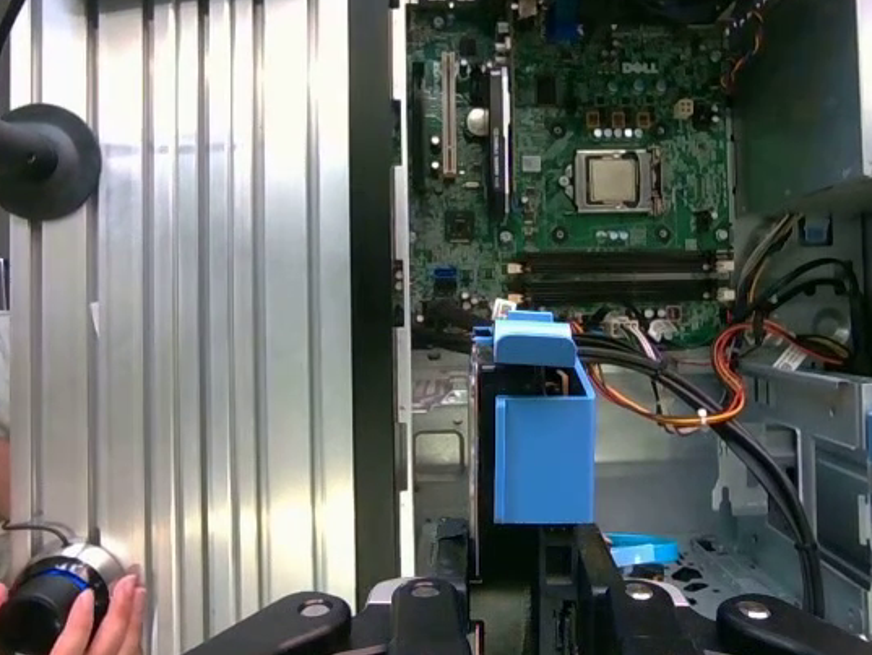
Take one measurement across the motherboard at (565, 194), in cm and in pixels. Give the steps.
Real span ≈ 20.1 cm
Edge pixels: (558, 311), (576, 32)
Span in pixels = √((576 - 558)² + (311 - 32)²) = 280 px
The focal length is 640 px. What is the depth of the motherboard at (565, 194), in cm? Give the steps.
Distance from the camera = focal length × real span / span in pixels = 640 × 20.1 / 280 = 45.9 cm
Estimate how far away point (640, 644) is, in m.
0.09
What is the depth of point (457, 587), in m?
0.12
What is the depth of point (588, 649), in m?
0.12
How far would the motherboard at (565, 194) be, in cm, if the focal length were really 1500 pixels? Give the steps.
Distance from the camera = focal length × real span / span in pixels = 1500 × 20.1 / 280 = 107.7 cm
